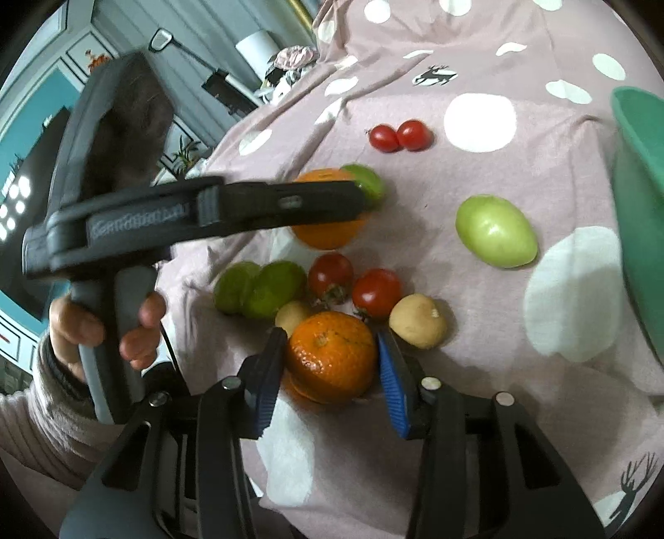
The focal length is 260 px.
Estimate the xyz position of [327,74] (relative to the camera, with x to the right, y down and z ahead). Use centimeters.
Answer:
(-1.5, -44.3, 44.9)

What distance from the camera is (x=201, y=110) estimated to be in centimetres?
157.4

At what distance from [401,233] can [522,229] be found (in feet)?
0.276

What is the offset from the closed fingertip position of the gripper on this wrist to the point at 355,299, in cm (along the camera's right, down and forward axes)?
(1.1, -2.1, 0.5)

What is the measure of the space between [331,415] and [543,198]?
0.571ft

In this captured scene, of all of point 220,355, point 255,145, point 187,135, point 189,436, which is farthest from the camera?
point 187,135

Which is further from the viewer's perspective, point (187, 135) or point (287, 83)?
point (187, 135)

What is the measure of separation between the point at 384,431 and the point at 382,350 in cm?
3.7

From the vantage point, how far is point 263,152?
36.1 cm

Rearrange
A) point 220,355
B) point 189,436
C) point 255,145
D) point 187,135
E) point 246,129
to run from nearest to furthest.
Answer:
1. point 189,436
2. point 220,355
3. point 255,145
4. point 246,129
5. point 187,135

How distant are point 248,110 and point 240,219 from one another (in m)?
1.479

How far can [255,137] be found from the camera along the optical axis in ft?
1.358

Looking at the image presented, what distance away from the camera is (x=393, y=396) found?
8.0cm

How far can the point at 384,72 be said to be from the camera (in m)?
0.341

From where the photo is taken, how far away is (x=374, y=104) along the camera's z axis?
0.239 m

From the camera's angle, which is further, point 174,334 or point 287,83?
point 287,83

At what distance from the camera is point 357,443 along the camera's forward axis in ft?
0.277

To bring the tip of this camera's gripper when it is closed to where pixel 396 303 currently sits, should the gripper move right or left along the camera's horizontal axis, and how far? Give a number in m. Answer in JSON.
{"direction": "right", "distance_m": 0.031}

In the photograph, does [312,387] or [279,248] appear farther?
[279,248]

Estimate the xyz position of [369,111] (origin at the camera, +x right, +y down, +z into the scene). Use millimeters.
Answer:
(41, -179, 243)

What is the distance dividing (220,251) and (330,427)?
0.600 ft

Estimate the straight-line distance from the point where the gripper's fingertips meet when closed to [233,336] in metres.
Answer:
0.073

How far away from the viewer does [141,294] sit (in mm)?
97

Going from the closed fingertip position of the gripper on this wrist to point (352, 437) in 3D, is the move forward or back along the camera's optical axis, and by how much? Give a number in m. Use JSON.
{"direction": "back", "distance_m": 0.041}

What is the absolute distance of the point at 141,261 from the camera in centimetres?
9.4

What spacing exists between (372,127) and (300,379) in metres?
0.255

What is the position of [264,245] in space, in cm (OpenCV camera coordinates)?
(-6.3, -2.3, 22.7)
